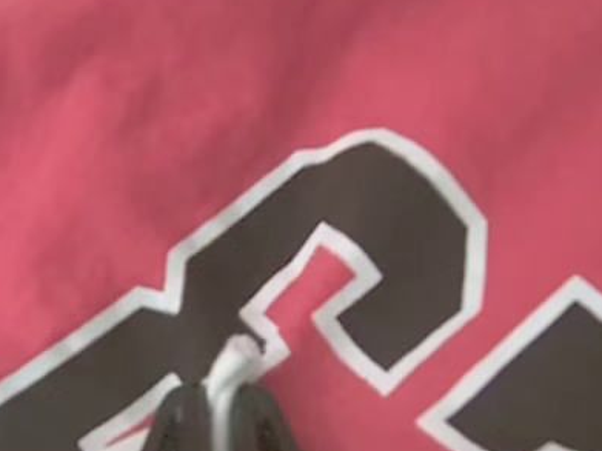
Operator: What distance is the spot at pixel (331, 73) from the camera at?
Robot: I'd say 12.7 cm.
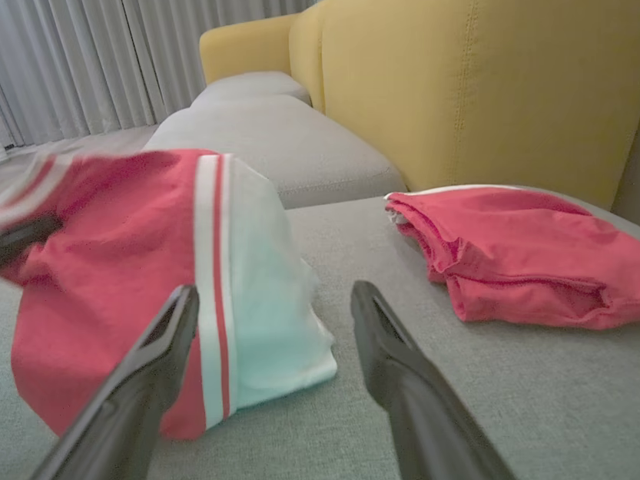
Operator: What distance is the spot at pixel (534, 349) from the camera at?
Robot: I'd say 23.8 cm.
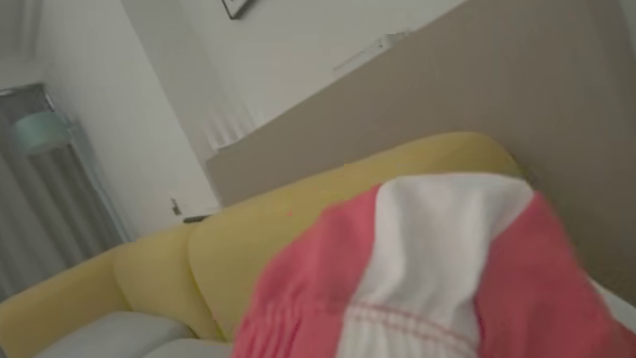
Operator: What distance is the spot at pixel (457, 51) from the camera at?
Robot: I'd say 79.1 cm.
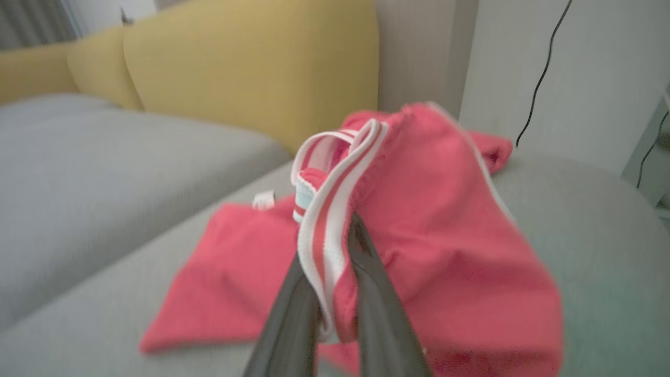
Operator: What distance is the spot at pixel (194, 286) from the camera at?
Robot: I'd say 17.1 cm.
